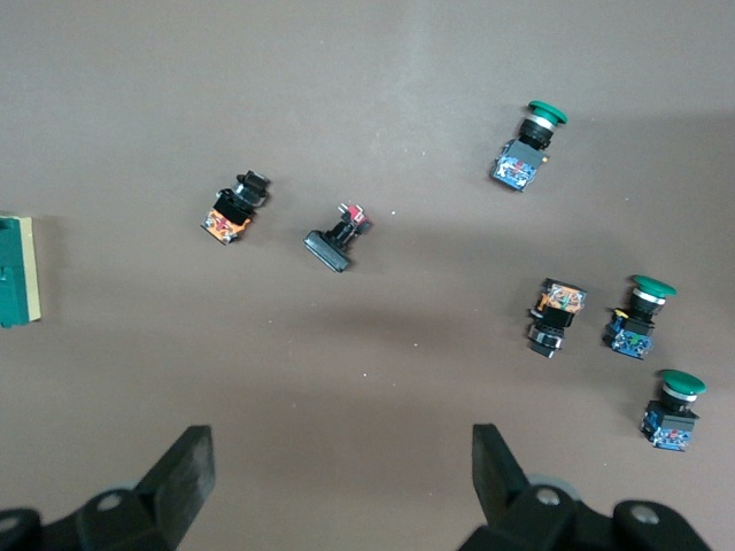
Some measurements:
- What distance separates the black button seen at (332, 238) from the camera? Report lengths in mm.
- About 449 millimeters
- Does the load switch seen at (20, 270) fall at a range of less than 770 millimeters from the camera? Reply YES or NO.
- YES
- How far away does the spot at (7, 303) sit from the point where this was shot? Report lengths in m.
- About 0.489 meters
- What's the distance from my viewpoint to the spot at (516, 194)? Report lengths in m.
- About 0.444 meters
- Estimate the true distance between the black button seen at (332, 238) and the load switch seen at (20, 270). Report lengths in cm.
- About 35.6 centimeters
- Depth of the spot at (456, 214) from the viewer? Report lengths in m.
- About 0.453 meters
